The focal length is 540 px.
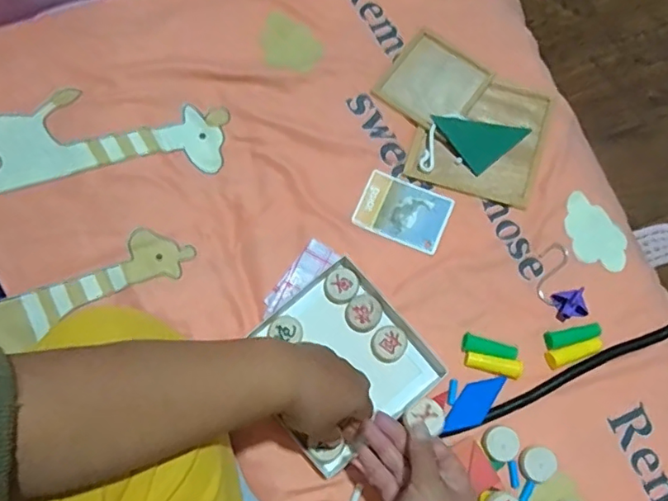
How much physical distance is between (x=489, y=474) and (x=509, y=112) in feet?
1.335

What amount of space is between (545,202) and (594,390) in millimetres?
211

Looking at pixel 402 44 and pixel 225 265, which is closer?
pixel 225 265

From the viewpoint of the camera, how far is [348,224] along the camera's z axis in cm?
62.1

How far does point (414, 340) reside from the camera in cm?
56.5

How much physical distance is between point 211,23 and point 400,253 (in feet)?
1.189

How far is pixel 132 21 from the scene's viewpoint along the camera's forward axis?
0.680 meters

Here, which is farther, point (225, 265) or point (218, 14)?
point (218, 14)

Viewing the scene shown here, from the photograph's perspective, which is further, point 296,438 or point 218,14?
point 218,14

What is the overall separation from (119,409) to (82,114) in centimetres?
42.6

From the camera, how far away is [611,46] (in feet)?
4.081

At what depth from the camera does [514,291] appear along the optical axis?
0.588m

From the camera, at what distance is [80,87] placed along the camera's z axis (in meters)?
0.636

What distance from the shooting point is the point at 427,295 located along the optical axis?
0.583 m

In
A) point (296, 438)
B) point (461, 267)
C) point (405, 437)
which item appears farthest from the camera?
point (461, 267)

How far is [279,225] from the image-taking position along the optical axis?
0.618 meters

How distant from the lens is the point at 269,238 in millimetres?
613

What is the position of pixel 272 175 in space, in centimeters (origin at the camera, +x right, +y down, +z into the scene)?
(-7.0, -8.4, 63.1)

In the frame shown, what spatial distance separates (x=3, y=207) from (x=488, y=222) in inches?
21.10

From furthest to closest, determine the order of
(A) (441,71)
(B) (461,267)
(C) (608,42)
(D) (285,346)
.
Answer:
(C) (608,42) > (A) (441,71) > (B) (461,267) > (D) (285,346)

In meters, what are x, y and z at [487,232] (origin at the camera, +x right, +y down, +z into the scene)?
(0.173, -0.018, 0.608)

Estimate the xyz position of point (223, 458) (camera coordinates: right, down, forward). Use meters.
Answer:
(-0.087, 0.165, 0.418)

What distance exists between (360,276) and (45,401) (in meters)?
0.348
